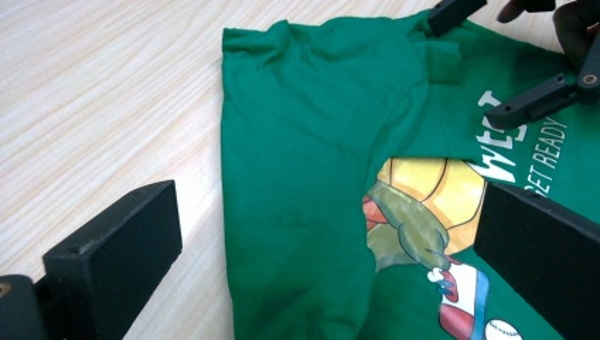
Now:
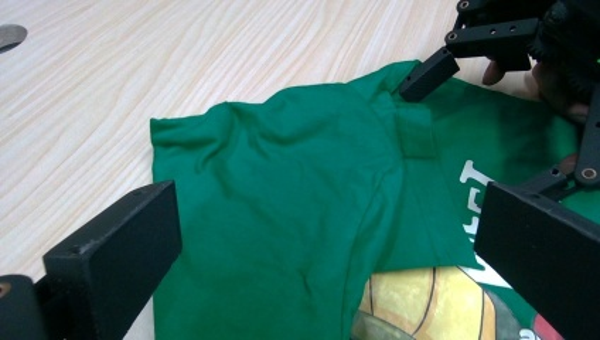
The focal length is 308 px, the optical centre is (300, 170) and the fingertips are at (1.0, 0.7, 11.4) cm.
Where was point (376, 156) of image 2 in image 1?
[407, 72]
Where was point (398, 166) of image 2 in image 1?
[425, 82]
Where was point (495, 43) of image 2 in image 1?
out of view
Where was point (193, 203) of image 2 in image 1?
[255, 88]
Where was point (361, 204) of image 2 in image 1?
[390, 104]
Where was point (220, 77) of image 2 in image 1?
[277, 12]
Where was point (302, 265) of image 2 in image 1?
[338, 136]
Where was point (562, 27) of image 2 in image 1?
out of view
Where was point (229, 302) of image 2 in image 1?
[280, 152]
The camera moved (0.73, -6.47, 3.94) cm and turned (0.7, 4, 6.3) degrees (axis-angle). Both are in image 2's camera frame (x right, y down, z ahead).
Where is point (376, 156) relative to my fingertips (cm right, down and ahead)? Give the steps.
Match in image 1: (407, 72)
Lens distortion: small
Without the rotation = (407, 72) rotated by (-0.7, -4, -6.3) degrees = (372, 68)
Shift in y = 68 - 156 = -88 px
Pixels from centre = 68 - 170 = -102 px
Depth = (focal length × move down - pixels from centre × move ahead) / shift = (308 × (-6.47) - (-102) × 3.94) / (-88) = (-1992.76 - (-401.88)) / (-88) = -1590.88 / (-88) = 18.1 cm
Right of the camera = (x - centre x) × depth / focal length = (376 - 300) × 18.1 / 308 = 4.5 cm
Down from the camera = (y - centre y) × depth / focal length = (156 - 170) × 18.1 / 308 = -0.8 cm
From the fingertips = (right, down, depth) - fingertips = (4.5, -0.8, 18.1) - (1.0, 0.7, 11.4) = (3.5, -1.5, 6.7) cm
Between the fingers? no
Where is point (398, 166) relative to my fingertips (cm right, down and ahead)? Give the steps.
Match in image 1: (425, 82)
Lens distortion: small
Without the rotation = (425, 82) rotated by (-0.7, -4, -6.3) degrees = (390, 76)
Shift in y = 76 - 166 = -90 px
Pixels from centre = 76 - 170 = -94 px
Depth = (focal length × move down - pixels from centre × move ahead) / shift = (308 × (-6.47) - (-94) × 3.94) / (-90) = (-1992.76 - (-370.36)) / (-90) = -1622.4 / (-90) = 18.0 cm
Right of the camera = (x - centre x) × depth / focal length = (398 - 300) × 18.0 / 308 = 5.7 cm
Down from the camera = (y - centre y) × depth / focal length = (166 - 170) × 18.0 / 308 = -0.2 cm
From the fingertips = (right, down, depth) - fingertips = (5.7, -0.2, 18.0) - (1.0, 0.7, 11.4) = (4.7, -0.9, 6.6) cm
Between the fingers? no
